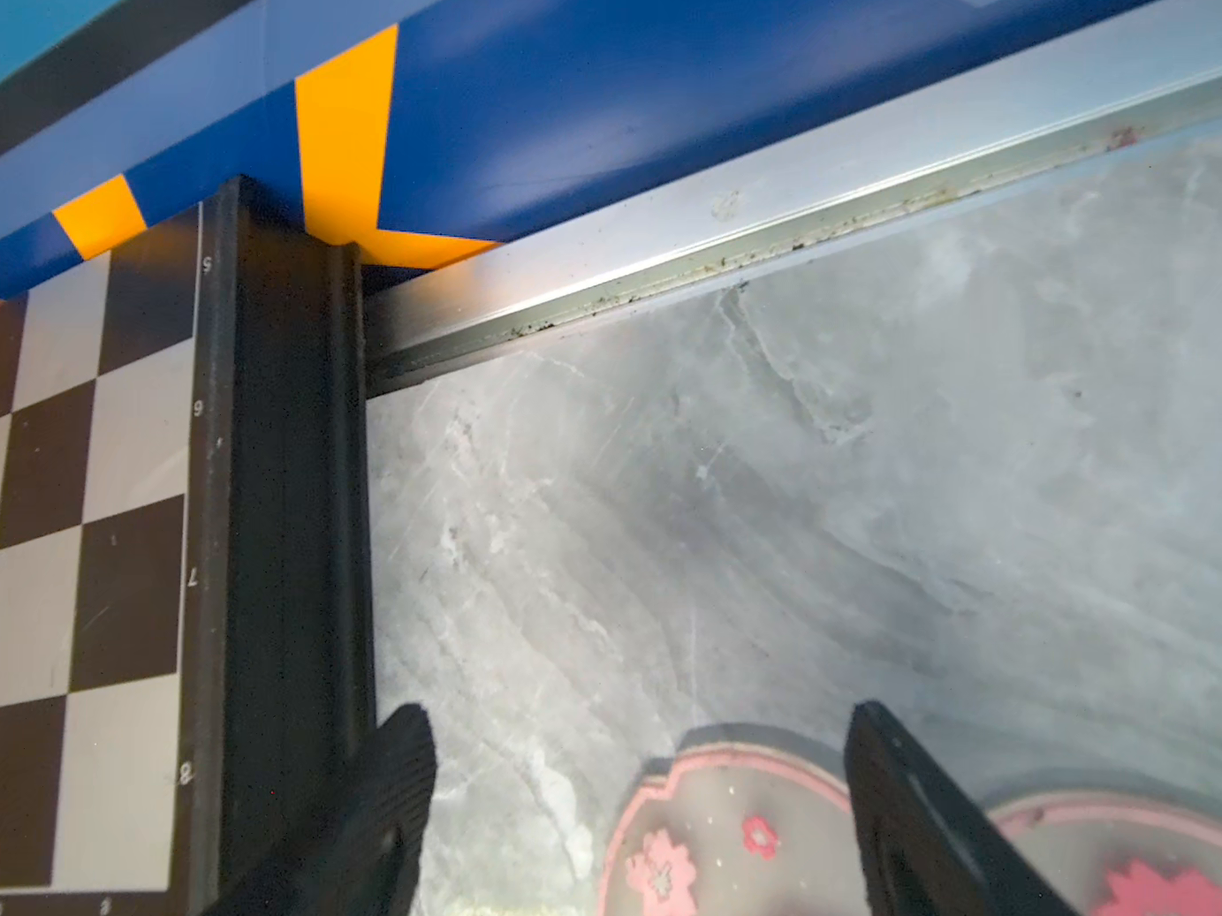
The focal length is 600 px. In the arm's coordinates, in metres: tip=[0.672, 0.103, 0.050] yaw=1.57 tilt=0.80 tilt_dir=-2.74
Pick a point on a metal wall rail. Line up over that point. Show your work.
Metal wall rail: at (820, 201)
Where the gripper would land: (685, 696)
Error right in the picture: about 0.034 m
Error up in the picture: about 0.107 m
Picture right, in the arm's axes = (cos(yaw), sin(yaw)) = (cos(1.57), sin(1.57)) = (0.001, 1.000)
Picture up, in the arm's axes = (-sin(yaw), cos(yaw)) = (-1.000, 0.001)
Move = error right * picture right + error up * picture up = 0.034 * (0.001, 1.000) + 0.107 * (-1.000, 0.001) = (-0.107, 0.034) m
Target = tip + move = (0.672, 0.103) + (-0.107, 0.034) = (0.565, 0.137) m
Length of the move = sqrt((-0.107)^2 + 0.034^2) = 0.112 m
Lined up before the move (within 0.02 m)? 0.112 >= 0.02, so no
